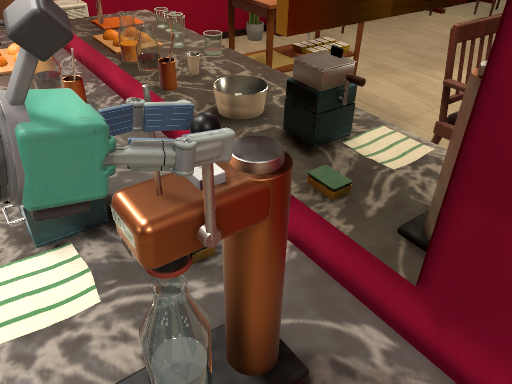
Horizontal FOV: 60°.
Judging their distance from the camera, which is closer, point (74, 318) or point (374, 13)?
point (374, 13)

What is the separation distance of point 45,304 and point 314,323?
0.466 m

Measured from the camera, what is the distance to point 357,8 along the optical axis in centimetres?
52.6

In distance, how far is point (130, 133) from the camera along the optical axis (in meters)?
1.303

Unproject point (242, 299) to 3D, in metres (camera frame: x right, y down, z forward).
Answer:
(-0.017, 0.135, 0.553)

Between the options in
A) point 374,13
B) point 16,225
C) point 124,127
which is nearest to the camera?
point 124,127

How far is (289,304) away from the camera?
78.0 centimetres

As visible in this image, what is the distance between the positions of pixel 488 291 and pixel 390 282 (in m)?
0.175

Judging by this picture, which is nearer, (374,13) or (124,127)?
(124,127)

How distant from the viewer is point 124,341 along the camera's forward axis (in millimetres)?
710

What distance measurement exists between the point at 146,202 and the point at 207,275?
17.54 inches

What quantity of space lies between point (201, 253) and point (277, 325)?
291 millimetres

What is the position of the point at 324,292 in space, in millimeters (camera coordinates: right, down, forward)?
(125, 183, 804)

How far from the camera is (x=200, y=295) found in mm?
793

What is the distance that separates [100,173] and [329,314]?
1.909 feet

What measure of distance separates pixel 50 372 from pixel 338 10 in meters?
0.645

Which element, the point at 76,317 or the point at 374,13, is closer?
the point at 374,13

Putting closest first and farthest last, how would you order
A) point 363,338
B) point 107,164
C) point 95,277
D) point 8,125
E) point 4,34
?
point 8,125 → point 107,164 → point 363,338 → point 95,277 → point 4,34

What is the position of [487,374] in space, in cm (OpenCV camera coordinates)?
(33.3, 26.3, 63.6)

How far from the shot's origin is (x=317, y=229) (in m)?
0.864

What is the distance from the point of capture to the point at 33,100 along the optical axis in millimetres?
276

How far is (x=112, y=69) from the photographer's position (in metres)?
1.571

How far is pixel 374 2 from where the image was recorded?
538mm
